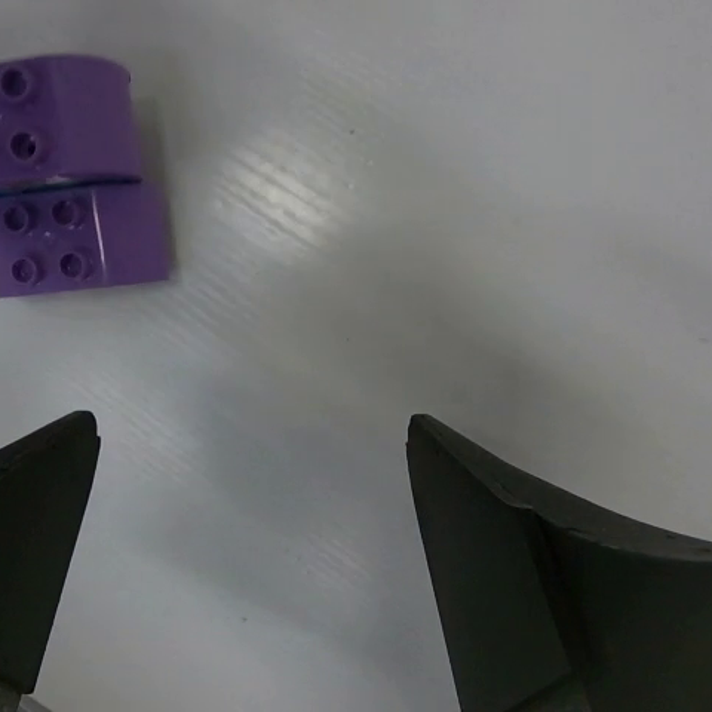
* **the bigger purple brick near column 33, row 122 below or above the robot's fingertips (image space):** above
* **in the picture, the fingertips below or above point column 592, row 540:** above
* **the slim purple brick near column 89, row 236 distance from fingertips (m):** 0.080
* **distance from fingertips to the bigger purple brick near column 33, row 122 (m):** 0.100
